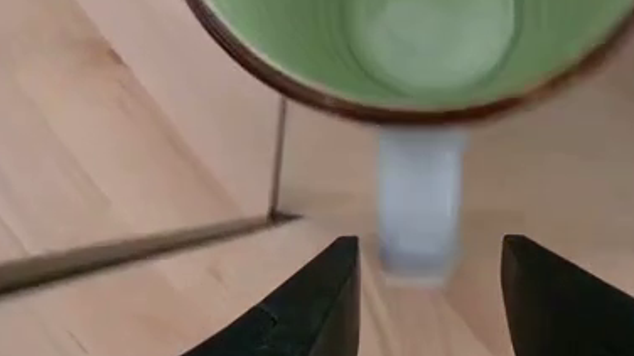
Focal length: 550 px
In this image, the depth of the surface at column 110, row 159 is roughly 26.7 centimeters.
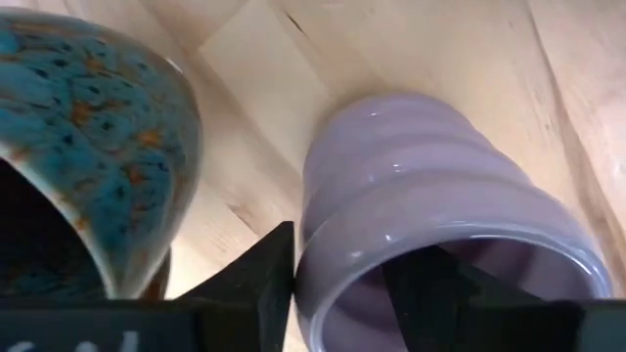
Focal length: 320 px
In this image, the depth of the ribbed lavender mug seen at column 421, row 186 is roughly 8.4 centimeters.
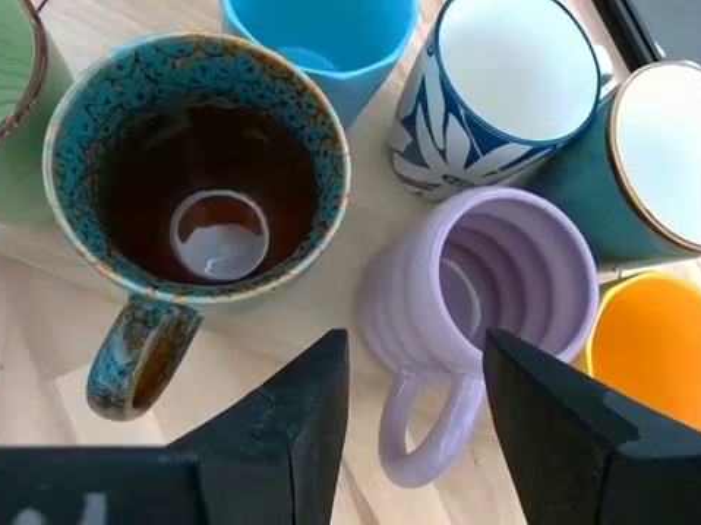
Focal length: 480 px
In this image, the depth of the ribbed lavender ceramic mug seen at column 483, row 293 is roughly 28.4 centimeters.
